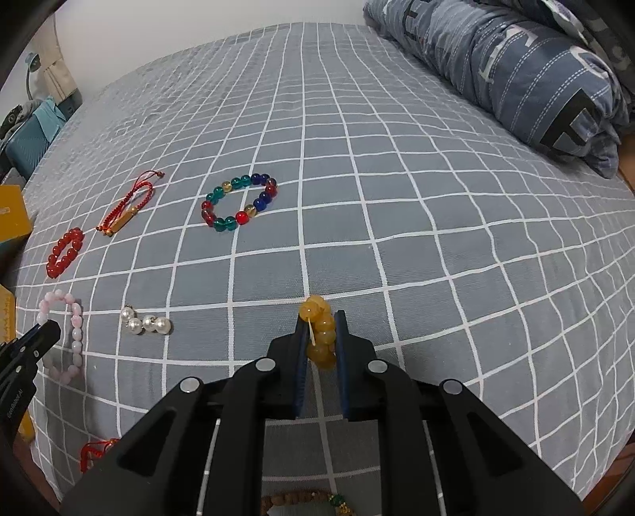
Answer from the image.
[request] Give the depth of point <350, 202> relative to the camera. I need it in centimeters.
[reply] 19.0
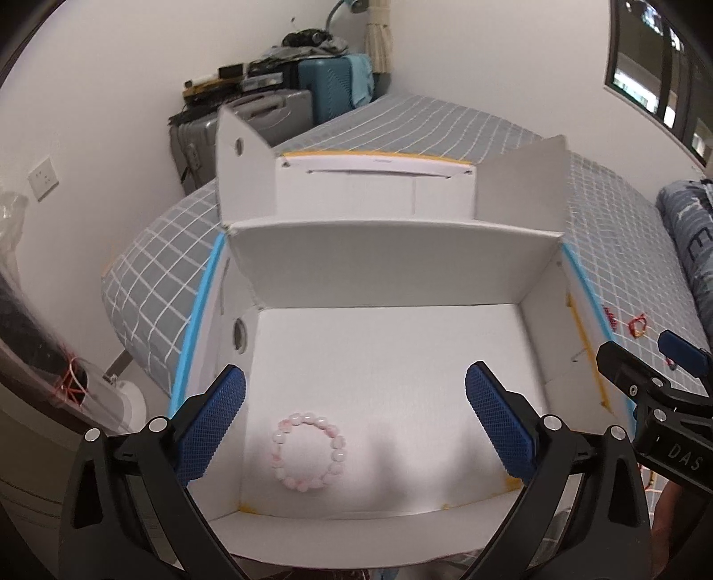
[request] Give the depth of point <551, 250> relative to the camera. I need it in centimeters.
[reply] 23.6
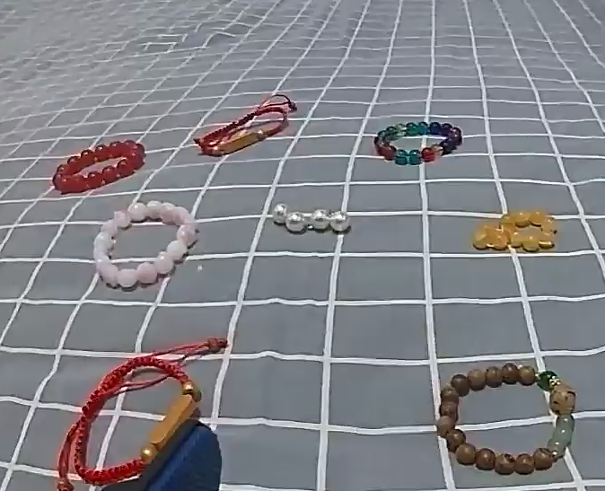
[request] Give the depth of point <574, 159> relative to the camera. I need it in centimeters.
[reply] 36.2
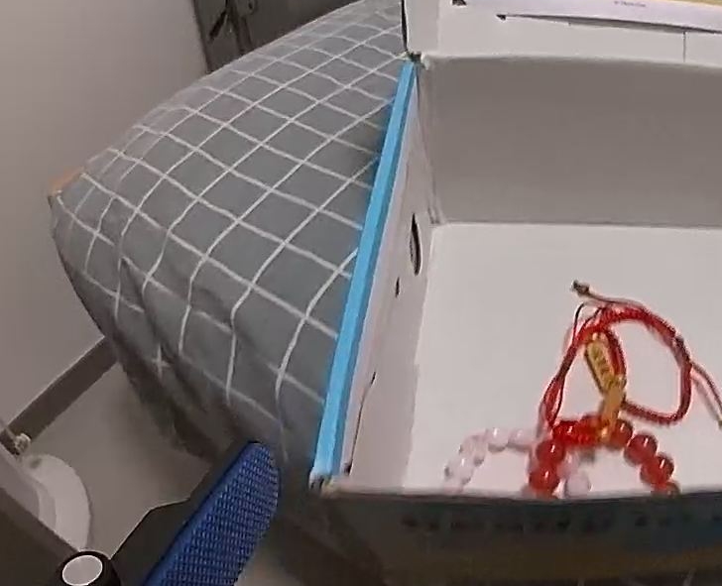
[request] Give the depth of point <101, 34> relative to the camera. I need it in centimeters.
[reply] 83.9
